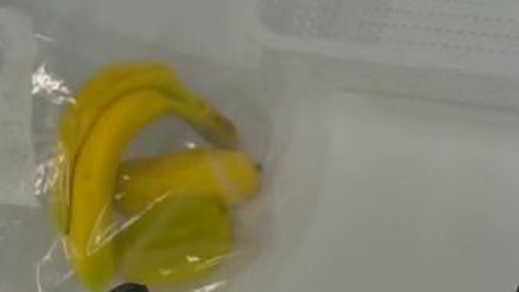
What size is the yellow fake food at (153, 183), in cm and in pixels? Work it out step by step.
Actual size ~ 15.8 cm
Edges: (143, 64), (163, 284)
Apparent size = sqrt((163 - 143)**2 + (284 - 64)**2) = 221 px
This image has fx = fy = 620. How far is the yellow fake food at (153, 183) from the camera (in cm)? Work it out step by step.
Distance = focal length * actual size / apparent size = 620 * 15.8 / 221 = 44.3 cm
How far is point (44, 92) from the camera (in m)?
0.39
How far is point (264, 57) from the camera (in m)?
0.55
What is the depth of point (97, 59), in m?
0.60
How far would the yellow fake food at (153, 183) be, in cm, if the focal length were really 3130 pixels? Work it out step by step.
Distance = focal length * actual size / apparent size = 3130 * 15.8 / 221 = 223.8 cm
